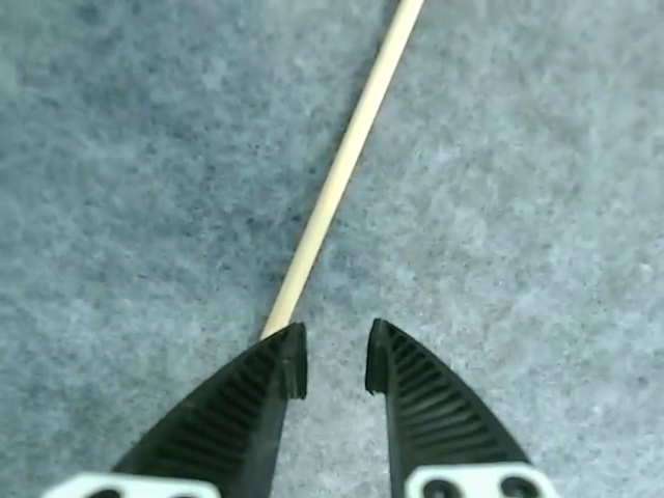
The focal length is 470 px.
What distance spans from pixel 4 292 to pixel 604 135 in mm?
172

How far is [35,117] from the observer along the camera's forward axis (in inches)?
4.66

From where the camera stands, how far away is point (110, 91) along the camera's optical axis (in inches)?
4.72

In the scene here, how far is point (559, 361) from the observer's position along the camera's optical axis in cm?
14.7

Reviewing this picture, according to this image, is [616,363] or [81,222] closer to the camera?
[81,222]

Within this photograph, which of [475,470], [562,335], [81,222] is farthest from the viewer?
[562,335]

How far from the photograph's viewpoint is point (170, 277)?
0.128m

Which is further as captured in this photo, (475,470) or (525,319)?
(525,319)

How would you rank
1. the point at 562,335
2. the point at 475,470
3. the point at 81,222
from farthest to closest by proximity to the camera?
the point at 562,335 > the point at 81,222 > the point at 475,470

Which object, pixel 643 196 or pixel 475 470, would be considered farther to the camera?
pixel 643 196

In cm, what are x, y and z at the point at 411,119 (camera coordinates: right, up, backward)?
(1.9, 3.6, -13.0)

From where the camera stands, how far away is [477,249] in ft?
0.453

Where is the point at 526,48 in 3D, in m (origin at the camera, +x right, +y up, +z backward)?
(0.051, 0.057, -0.132)

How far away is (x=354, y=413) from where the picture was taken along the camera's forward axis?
14.0 centimetres

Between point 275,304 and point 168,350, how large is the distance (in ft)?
0.105

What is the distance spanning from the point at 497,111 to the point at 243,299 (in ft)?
0.293

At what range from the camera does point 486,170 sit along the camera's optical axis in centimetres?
13.5

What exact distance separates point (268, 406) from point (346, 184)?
6.3cm

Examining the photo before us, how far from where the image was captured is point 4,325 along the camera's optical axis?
12.4 centimetres

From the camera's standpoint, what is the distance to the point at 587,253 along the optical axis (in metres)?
0.143

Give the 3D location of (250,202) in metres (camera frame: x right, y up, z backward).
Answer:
(-0.026, 0.013, -0.128)

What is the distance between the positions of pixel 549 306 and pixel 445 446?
77 millimetres

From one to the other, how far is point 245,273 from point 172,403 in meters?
0.043
